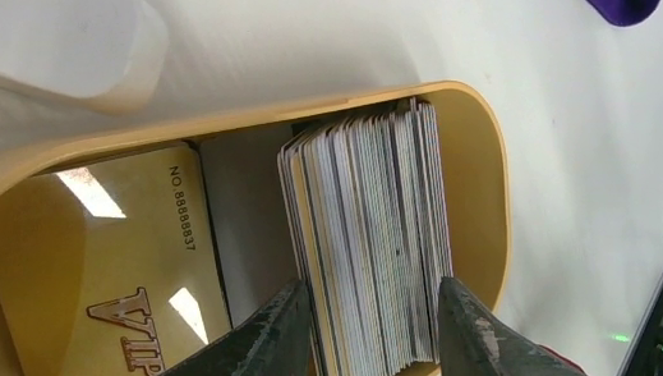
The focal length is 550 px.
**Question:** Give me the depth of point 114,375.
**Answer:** 14.8 cm

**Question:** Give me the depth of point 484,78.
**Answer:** 27.2 cm

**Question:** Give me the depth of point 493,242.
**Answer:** 21.3 cm

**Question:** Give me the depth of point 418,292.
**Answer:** 17.2 cm

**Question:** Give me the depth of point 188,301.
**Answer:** 16.2 cm

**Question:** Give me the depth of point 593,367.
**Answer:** 40.3 cm

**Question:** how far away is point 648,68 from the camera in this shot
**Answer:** 42.2 cm

